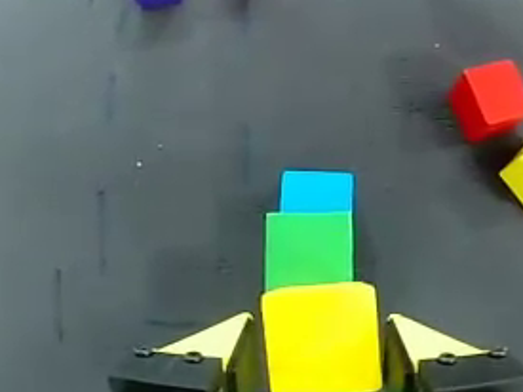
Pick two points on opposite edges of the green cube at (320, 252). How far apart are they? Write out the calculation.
Real size ≈ 3.1 cm
Edge pixels: (265, 252), (352, 252)
Apparent size = 352 - 265 = 87 px
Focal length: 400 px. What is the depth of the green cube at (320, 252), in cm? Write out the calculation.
Distance = focal length · real size / apparent size = 400 · 3.1 / 87 = 14.3 cm
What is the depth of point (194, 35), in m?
0.226
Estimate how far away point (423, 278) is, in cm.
19.0
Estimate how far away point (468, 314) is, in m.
0.185
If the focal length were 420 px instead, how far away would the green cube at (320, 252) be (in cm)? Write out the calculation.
Distance = focal length · real size / apparent size = 420 · 3.1 / 87 = 15.0 cm
